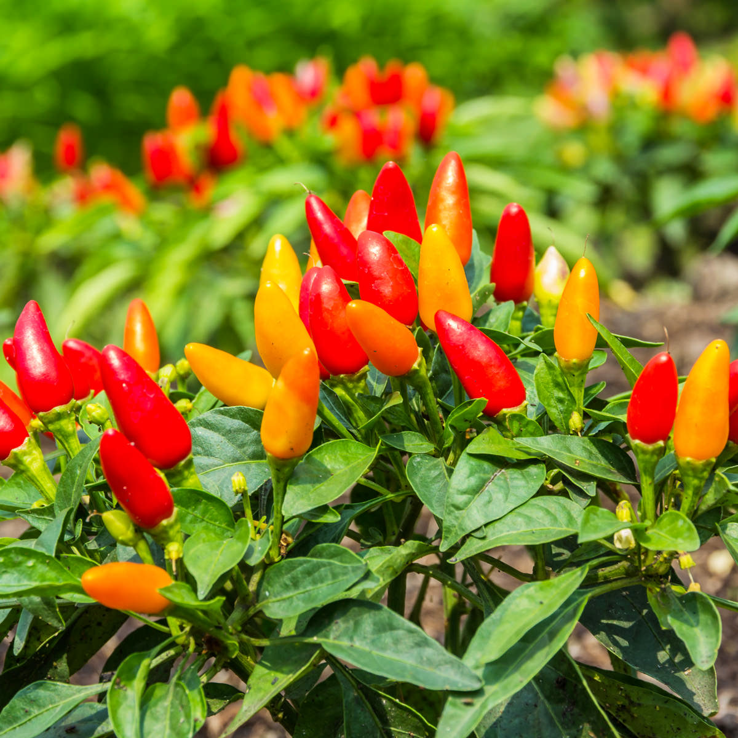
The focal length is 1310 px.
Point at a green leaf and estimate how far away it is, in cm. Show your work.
Location: (387, 646)
Edge pixels: (313, 616), (479, 682)
Size in pixels = sqrt((479 - 313)^2 + (682 - 616)^2) = 179 px
Actual size: about 4.4 cm
Distance = focal length * actual size / size in pixels = 1310 * 4.4 / 179 = 32.2 cm
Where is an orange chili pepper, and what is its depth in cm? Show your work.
Location: (292, 407)
Edge pixels: (279, 457), (307, 348)
Size in pixels = sqrt((307 - 279)^2 + (457 - 348)^2) = 113 px
Actual size: about 2.9 cm
Distance = focal length * actual size / size in pixels = 1310 * 2.9 / 113 = 33.6 cm
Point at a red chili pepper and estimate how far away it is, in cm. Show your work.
Location: (144, 410)
Edge pixels: (103, 348), (178, 462)
Size in pixels = sqrt((178 - 103)^2 + (462 - 348)^2) = 136 px
Actual size: about 3.5 cm
Distance = focal length * actual size / size in pixels = 1310 * 3.5 / 136 = 33.7 cm
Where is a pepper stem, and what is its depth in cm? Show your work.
Location: (278, 495)
Edge pixels: (273, 560), (281, 459)
Size in pixels = sqrt((281 - 273)^2 + (560 - 459)^2) = 101 px
Actual size: about 2.7 cm
Distance = focal length * actual size / size in pixels = 1310 * 2.7 / 101 = 35.0 cm
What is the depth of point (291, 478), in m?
0.346
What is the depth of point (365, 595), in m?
0.342
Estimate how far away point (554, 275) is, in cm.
41.7
